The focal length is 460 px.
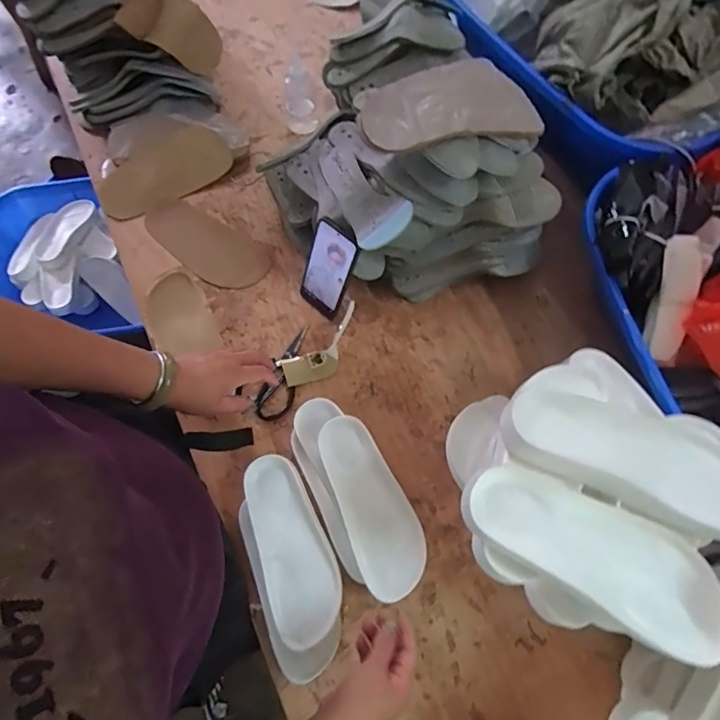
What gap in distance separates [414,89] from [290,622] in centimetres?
67.9

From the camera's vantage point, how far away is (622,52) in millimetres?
683

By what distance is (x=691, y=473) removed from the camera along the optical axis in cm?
45.7

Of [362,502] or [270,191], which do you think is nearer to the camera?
[362,502]

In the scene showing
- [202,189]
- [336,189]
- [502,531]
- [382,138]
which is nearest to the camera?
[502,531]

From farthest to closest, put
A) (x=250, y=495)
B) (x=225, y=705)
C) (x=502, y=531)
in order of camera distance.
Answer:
(x=225, y=705) → (x=250, y=495) → (x=502, y=531)

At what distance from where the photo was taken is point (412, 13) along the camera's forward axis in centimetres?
77.3

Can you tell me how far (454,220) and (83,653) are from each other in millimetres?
602

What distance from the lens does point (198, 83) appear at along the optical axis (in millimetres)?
871

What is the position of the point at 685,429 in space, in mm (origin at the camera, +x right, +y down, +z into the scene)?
(343, 73, 493)

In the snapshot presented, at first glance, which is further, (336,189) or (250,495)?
(336,189)

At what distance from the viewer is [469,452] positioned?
617 mm

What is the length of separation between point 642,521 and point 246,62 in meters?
1.102

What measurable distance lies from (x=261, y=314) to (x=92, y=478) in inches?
22.54

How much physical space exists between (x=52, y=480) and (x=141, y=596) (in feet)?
0.274

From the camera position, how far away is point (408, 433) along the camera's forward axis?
73.0cm

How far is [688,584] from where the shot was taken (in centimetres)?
42.2

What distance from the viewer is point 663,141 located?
2.290 feet

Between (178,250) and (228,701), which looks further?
(228,701)

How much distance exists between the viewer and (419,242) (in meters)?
0.673

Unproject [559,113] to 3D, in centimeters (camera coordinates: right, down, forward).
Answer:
(32.6, -40.3, 76.8)

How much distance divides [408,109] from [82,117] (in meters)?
0.698

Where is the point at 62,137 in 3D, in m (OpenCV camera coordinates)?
(-1.165, -0.870, 1.813)
